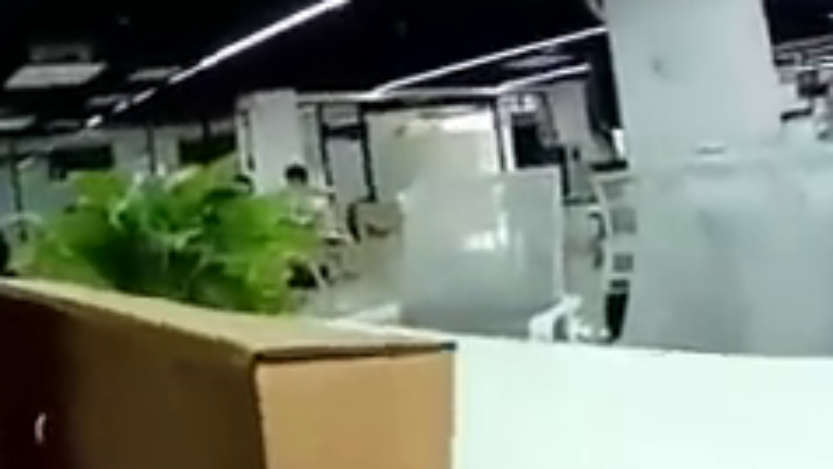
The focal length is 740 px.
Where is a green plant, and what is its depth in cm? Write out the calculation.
Pixel: (190, 236)
Opposite edges: (69, 209), (314, 250)
Span in pixels = √((314 − 69)² + (250 − 209)²) = 248 px
True span ≈ 27.6 cm
Distance from the camera = focal length × true span ÷ span in pixels = 740 × 27.6 ÷ 248 = 82.4 cm
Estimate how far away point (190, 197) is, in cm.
80.3
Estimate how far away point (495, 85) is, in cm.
492.4
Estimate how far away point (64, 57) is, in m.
4.761
